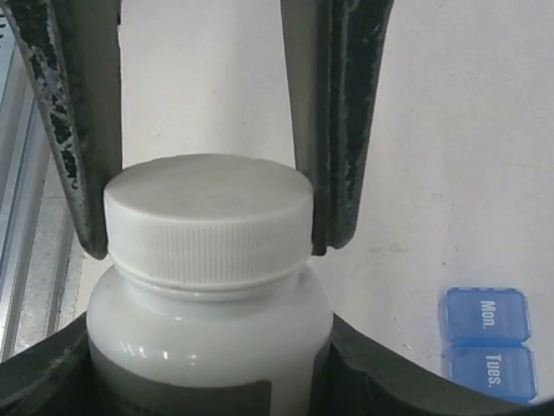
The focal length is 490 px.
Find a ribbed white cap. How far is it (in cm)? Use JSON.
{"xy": [196, 222], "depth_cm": 7.5}
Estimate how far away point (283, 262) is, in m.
0.082
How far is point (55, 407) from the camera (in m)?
0.079
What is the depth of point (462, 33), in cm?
32.4
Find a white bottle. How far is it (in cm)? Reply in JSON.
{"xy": [210, 316], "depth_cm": 8.3}
